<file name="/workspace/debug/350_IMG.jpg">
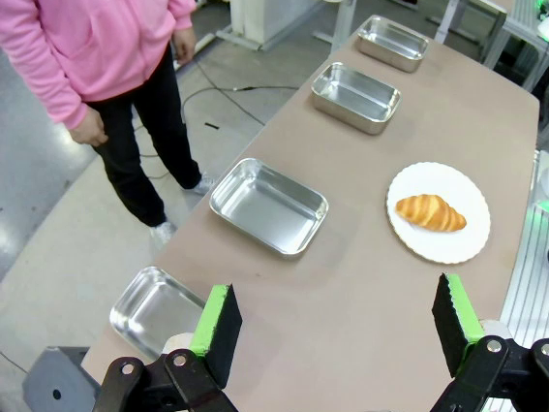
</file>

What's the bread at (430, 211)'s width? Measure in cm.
Approximately 6.6 cm.
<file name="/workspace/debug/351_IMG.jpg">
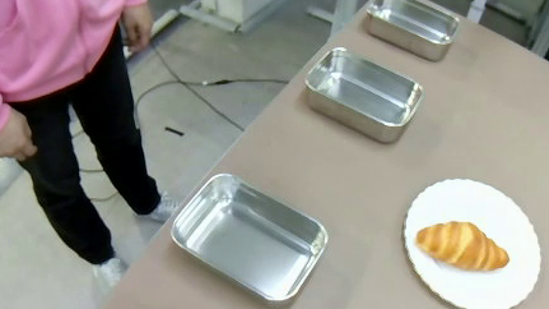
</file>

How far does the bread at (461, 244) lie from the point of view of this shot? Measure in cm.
Approximately 62.3 cm.
